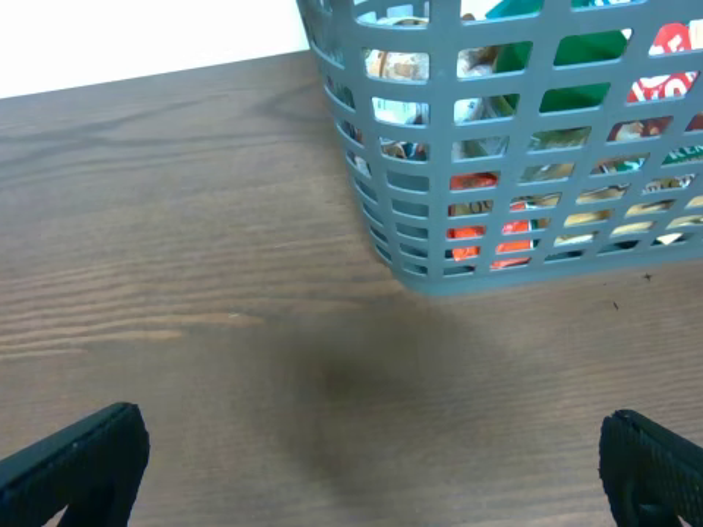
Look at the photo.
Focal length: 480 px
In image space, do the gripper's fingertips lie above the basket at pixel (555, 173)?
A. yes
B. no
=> B
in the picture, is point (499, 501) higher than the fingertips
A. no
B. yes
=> A
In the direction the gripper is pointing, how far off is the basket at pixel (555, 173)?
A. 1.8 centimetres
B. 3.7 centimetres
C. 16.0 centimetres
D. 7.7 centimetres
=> C
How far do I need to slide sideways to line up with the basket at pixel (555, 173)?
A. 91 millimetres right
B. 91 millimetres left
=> A
